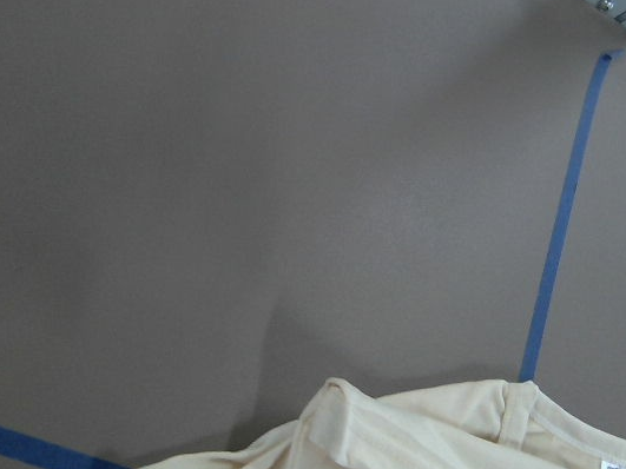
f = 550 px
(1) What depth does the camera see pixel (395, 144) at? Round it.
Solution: 0.30 m
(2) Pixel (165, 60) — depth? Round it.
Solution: 0.27 m
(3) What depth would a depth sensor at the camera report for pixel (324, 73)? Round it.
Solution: 0.30 m
